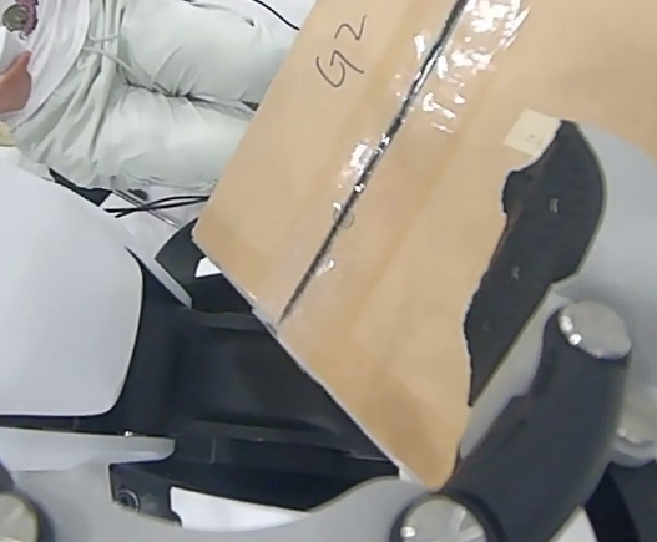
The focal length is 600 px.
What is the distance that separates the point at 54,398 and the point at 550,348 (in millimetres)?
460

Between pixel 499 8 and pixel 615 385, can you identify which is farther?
pixel 499 8

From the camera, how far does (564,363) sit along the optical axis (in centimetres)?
7.7

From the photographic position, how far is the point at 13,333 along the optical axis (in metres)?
0.409

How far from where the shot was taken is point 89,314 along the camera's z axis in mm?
477

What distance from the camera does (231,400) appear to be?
85.2cm

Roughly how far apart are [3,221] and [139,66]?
0.614 metres

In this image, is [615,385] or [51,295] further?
[51,295]

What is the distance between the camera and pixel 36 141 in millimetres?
949

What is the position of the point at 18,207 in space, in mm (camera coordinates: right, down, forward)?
(-232, -43, 417)

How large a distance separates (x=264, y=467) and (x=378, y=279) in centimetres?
63.2

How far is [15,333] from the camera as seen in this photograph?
41.1 centimetres

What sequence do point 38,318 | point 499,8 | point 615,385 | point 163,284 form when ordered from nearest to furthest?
point 615,385 → point 499,8 → point 38,318 → point 163,284

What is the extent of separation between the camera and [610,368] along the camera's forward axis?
0.077m

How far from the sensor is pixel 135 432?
730mm

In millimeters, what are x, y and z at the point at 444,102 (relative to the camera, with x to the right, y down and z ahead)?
(56, -81, 289)

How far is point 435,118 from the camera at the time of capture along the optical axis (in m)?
0.291

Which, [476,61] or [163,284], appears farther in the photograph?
[163,284]

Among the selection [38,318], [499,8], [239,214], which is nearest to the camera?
[499,8]

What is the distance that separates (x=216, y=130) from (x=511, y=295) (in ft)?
2.883

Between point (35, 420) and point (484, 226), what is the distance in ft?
1.238

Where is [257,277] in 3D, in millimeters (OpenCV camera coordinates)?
(-42, 3, 345)
